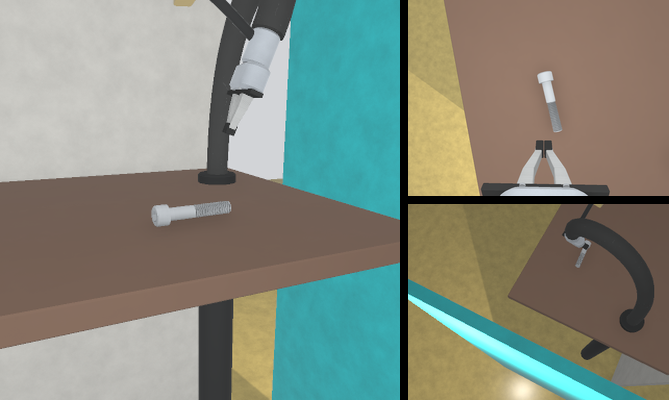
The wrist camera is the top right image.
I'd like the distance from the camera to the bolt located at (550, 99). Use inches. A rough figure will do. The camera is 11 inches from the bolt located at (550, 99).
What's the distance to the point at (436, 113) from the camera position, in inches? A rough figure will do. 49 inches.
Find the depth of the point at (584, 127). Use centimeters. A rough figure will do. Roughly 30 centimeters.
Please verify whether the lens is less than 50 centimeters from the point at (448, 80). no
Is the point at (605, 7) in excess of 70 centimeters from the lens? no
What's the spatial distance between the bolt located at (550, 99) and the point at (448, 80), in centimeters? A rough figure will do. It comes to 128 centimeters.
